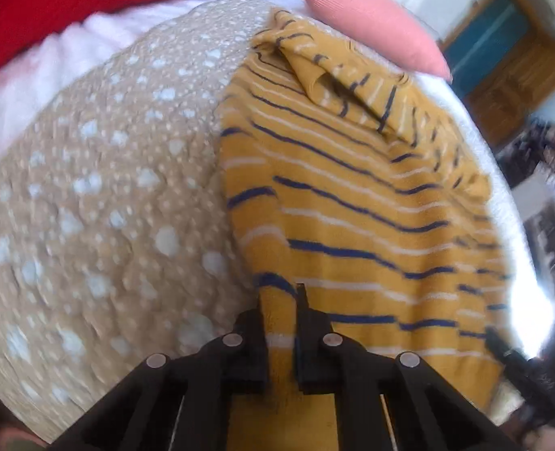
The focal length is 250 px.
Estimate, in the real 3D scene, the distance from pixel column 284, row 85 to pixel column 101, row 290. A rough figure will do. 9 inches
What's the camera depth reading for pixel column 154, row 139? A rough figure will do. 5 inches
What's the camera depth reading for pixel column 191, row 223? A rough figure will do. 5 inches
